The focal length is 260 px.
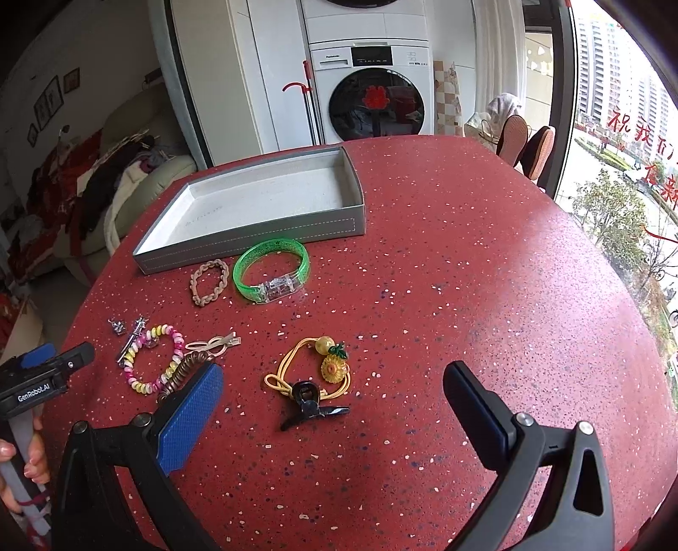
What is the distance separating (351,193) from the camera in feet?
1.06

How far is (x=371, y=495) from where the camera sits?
0.11m

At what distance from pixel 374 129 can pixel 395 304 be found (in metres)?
1.29

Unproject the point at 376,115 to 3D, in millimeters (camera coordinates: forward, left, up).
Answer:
(1098, -229, 885)

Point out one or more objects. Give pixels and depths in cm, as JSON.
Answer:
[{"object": "red bench", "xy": [465, 296], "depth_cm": 19.7}, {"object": "tray", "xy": [254, 241], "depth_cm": 26.1}]

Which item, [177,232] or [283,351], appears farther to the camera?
[177,232]

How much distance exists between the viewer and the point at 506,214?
26.8 centimetres

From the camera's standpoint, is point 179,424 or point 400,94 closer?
point 179,424

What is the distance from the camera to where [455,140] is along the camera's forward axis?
0.47 meters

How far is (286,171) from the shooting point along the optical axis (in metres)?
0.40

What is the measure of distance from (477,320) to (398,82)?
1.31 meters

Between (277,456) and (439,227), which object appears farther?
(439,227)

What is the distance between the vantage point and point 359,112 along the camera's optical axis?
1.09m

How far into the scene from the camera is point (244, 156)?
3.406 ft

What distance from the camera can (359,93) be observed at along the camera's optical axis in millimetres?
1015

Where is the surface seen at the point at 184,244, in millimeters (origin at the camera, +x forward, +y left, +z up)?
(252, 163, 49)

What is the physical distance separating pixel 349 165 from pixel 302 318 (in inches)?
9.26

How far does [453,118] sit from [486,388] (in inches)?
59.10
